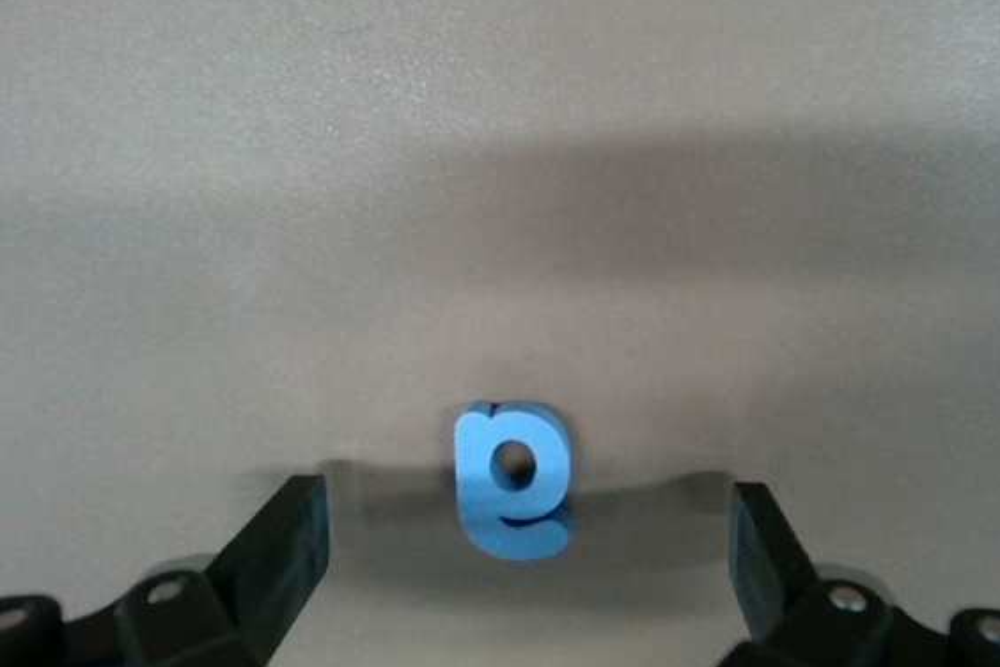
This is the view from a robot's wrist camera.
The blue letter — real length? (in cm) A rough figure will do.
Approx. 3 cm
From this vantage point, how far off is the blue letter? (in cm) A rough figure will do.
Approx. 14 cm
How wide must the gripper open to fit around the blue letter? (in cm) A rough figure will do.
Approx. 2 cm
